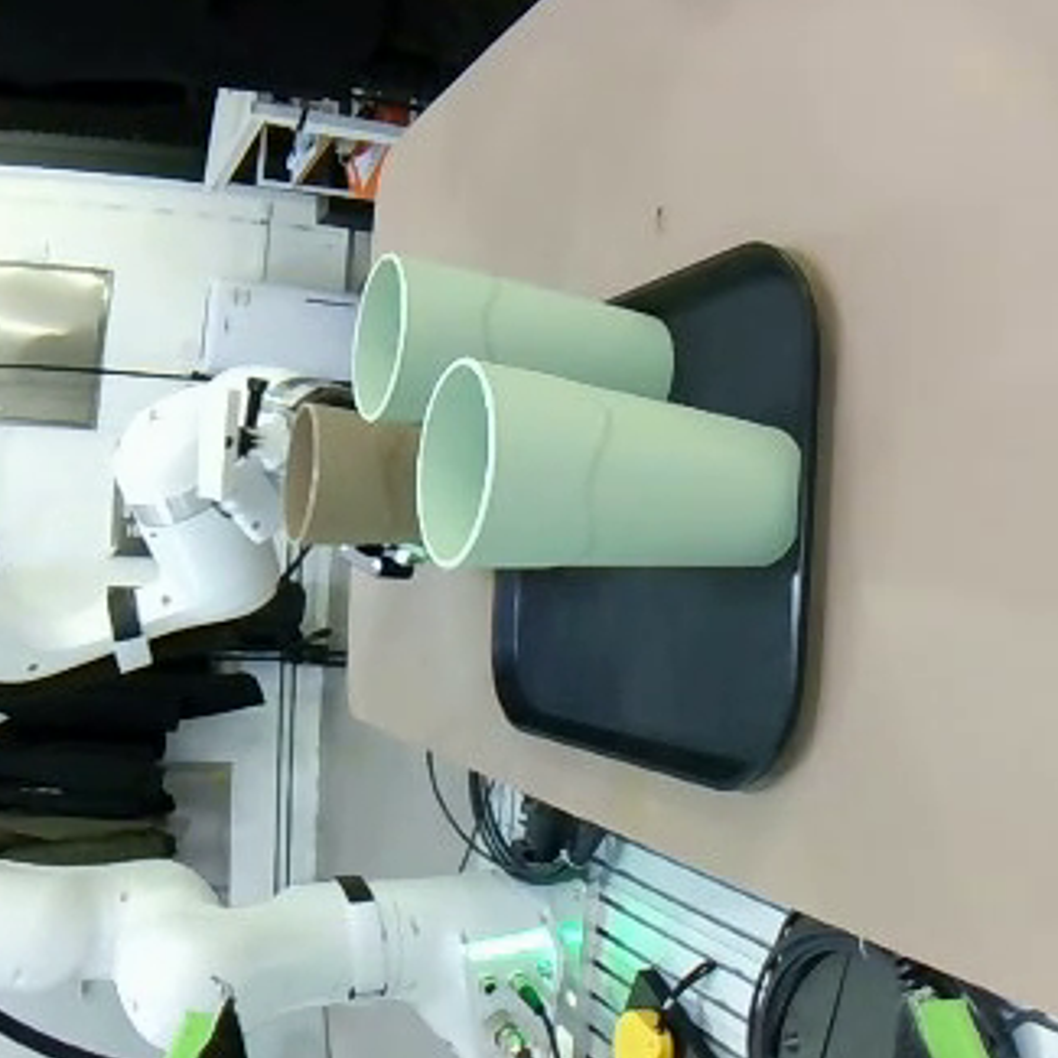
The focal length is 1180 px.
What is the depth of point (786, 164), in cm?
53.0
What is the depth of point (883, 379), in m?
0.472
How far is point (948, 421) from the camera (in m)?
0.438
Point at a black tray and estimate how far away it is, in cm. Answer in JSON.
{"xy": [662, 668], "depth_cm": 63.3}
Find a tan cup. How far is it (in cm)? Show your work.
Position in the image: (353, 470)
Edge pixels: (351, 411), (351, 542)
Size in pixels = 542 − 411 = 131 px
True size ≈ 7.7 cm
Distance from the camera = focal length × true size ÷ size in pixels = 1180 × 7.7 ÷ 131 = 69.4 cm
